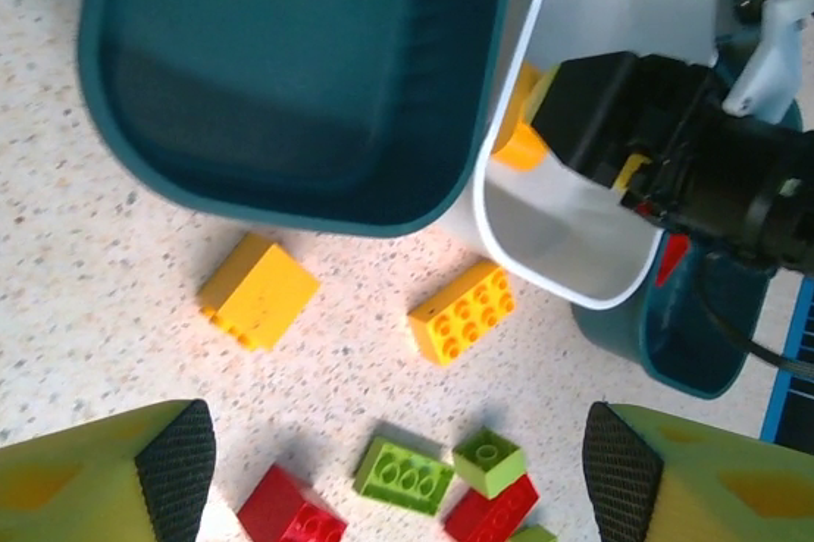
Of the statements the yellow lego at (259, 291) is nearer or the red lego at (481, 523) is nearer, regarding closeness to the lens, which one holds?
the yellow lego is nearer

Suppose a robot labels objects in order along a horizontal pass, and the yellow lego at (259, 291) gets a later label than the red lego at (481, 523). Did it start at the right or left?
right

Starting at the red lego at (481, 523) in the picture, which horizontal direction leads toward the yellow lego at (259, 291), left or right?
left

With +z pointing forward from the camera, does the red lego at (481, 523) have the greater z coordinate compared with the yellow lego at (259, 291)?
yes

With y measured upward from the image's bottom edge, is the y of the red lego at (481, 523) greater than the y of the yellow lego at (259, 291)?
no

